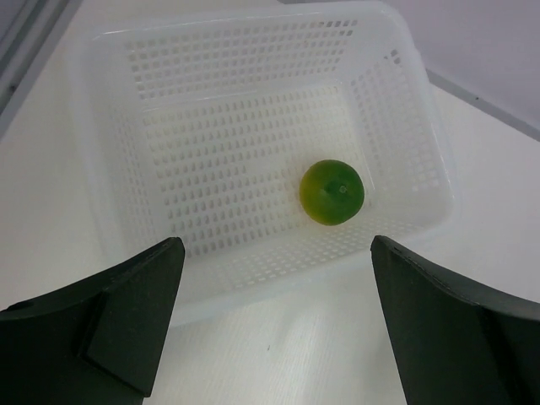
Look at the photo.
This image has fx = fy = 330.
Find the distance between the basket at 422,126 and the camera. Measure in centimeters.
36.4

What's the z-distance of point 243,54 from the camera? Measure in centimeters.
36.2

Say which is nearer to the lens: point 453,46 or point 137,106.
point 137,106

What's the z-distance of point 428,102 from the camera? Measure in centimeters.
35.7

Tell me the distance between the camera and point 138,132. Measure in centimeters.
36.9

does point 327,299 sit further than 19 centimetres away from the lens
Return a boolean.
True

From point 243,54, how far is point 327,299? Measure in centimeters.
30.3

How far does the camera sit from point 213,353? Measure in centimeters.
36.3

